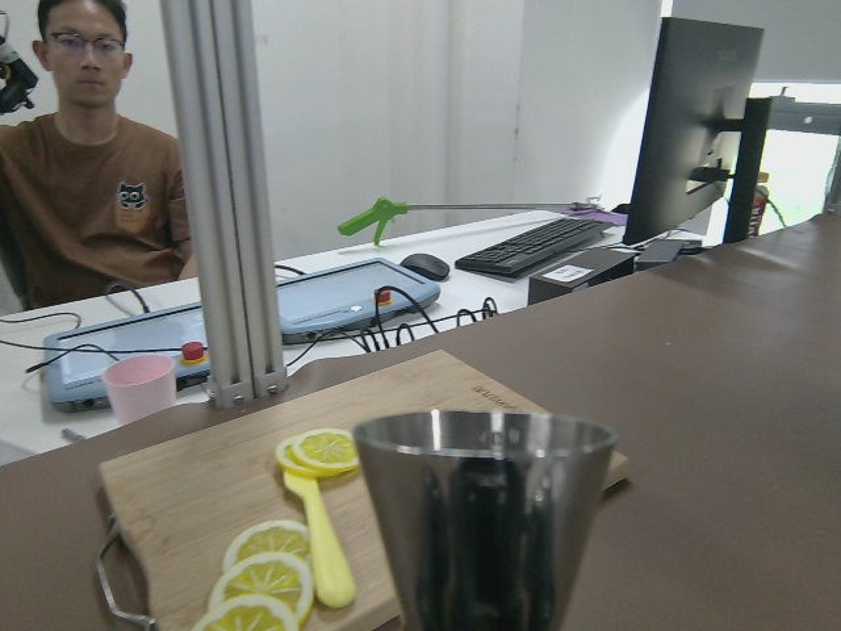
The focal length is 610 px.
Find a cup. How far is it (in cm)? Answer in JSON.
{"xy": [486, 496], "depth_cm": 12.7}
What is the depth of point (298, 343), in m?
0.922
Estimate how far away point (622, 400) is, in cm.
58.0
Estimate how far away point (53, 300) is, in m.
1.449
